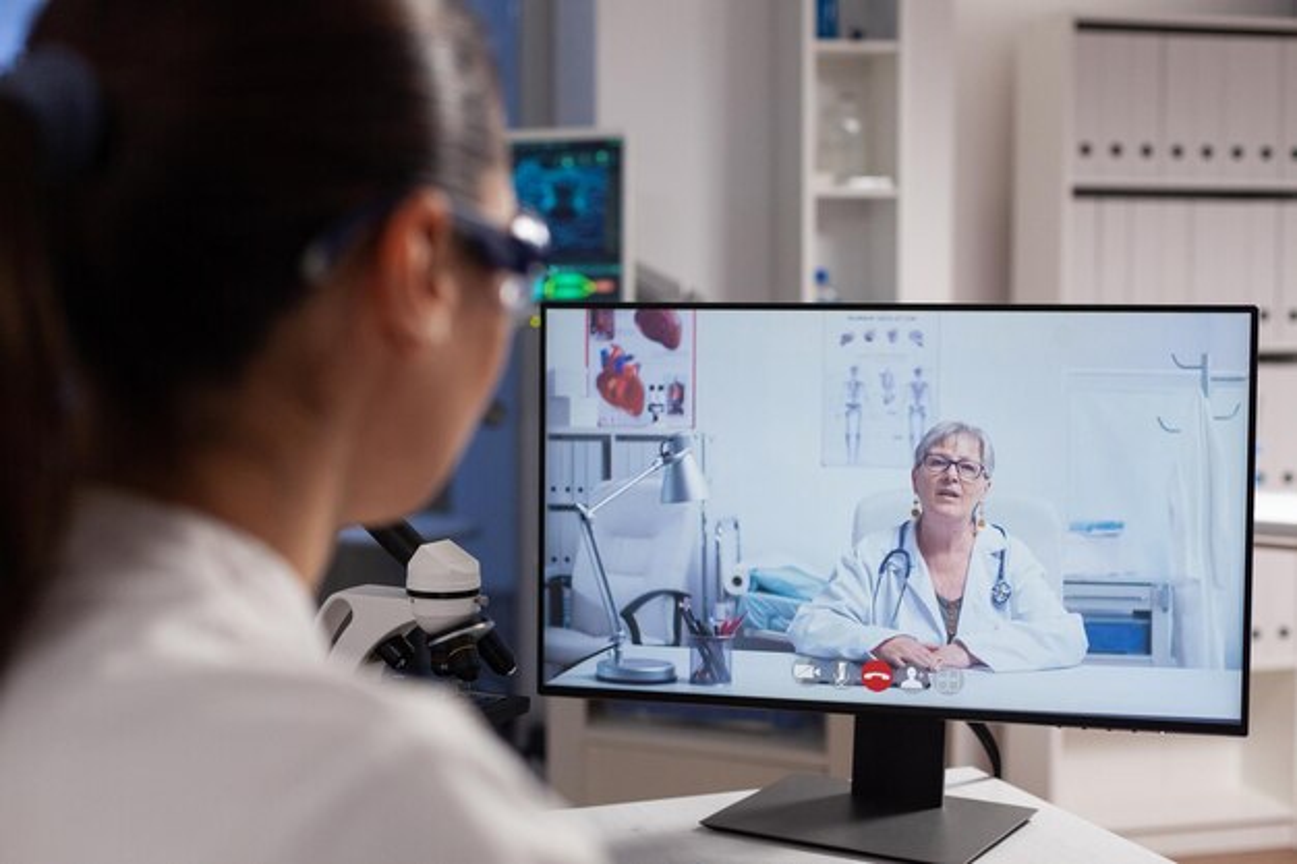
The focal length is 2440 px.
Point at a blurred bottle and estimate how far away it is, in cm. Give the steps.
Pixel: (850, 137)
Endpoints: (850, 92), (850, 177)
Span in pixels = 177 - 92 = 85 px
Physical span ≈ 16.5 cm
Distance from the camera = focal length × physical span / span in pixels = 2440 × 16.5 / 85 = 473.6 cm
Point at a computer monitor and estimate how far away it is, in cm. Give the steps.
Pixel: (577, 210)
Endpoints: (558, 129), (599, 301)
Span in pixels = √((599 - 558)² + (301 - 129)²) = 177 px
Physical span ≈ 32.3 cm
Distance from the camera = focal length × physical span / span in pixels = 2440 × 32.3 / 177 = 445.3 cm
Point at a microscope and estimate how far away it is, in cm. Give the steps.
Pixel: (423, 618)
Endpoints: (361, 585), (527, 701)
Span in pixels = √((527 - 361)² + (701 - 585)²) = 203 px
Physical span ≈ 19.2 cm
Distance from the camera = focal length × physical span / span in pixels = 2440 × 19.2 / 203 = 230.8 cm
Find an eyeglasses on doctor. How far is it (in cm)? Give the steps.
Pixel: (469, 231)
Endpoints: (311, 241), (548, 255)
Span in pixels = √((548 - 311)² + (255 - 241)²) = 237 px
Physical span ≈ 14.9 cm
Distance from the camera = focal length × physical span / span in pixels = 2440 × 14.9 / 237 = 153.4 cm
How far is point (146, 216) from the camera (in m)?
1.430
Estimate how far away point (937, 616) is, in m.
2.330
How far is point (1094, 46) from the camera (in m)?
4.572
